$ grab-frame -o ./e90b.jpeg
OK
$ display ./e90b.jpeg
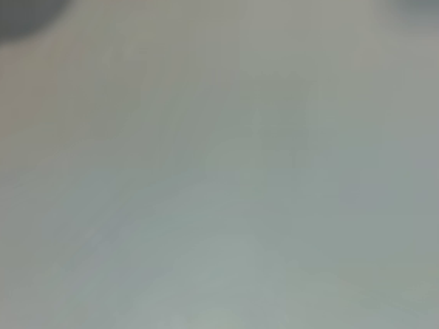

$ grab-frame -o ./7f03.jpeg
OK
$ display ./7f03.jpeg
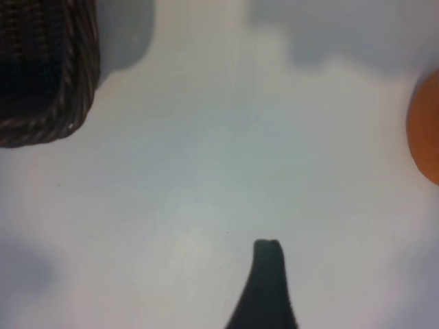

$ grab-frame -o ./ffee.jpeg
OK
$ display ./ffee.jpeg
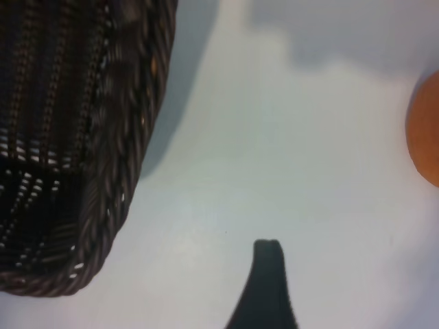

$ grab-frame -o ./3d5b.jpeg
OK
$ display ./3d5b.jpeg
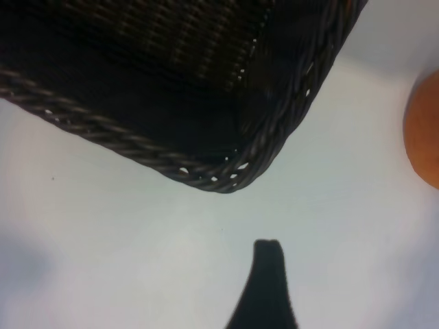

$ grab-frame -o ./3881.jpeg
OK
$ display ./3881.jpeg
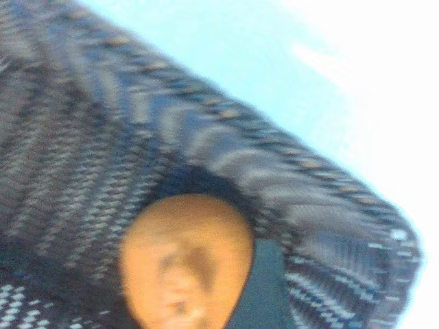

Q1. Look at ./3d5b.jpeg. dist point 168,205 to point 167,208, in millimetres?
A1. ~2 millimeters

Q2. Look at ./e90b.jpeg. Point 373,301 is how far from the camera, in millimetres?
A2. ~225 millimeters

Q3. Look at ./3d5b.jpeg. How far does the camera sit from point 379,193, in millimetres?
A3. ~226 millimeters

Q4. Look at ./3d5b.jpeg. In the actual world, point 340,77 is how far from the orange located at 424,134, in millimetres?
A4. ~59 millimeters

